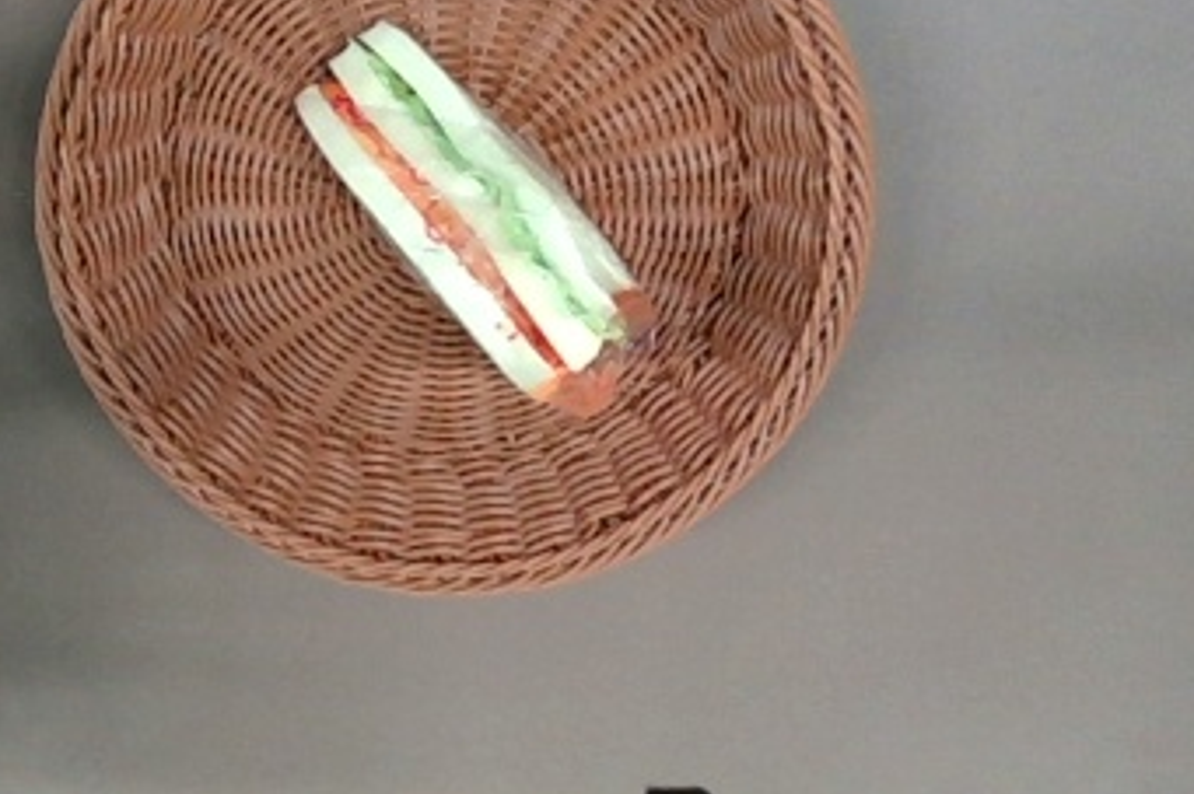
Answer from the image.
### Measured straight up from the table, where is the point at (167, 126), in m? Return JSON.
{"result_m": 0.016}

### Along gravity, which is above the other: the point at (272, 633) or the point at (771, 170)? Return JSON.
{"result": "point at (771, 170)"}

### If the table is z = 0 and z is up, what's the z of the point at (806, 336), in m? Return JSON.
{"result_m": 0.056}

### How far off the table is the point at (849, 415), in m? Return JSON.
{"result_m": 0.000}

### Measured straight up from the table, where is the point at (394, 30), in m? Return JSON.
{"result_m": 0.040}

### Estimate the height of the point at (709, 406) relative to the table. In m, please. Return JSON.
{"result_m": 0.035}

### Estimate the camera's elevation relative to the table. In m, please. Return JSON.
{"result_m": 0.517}

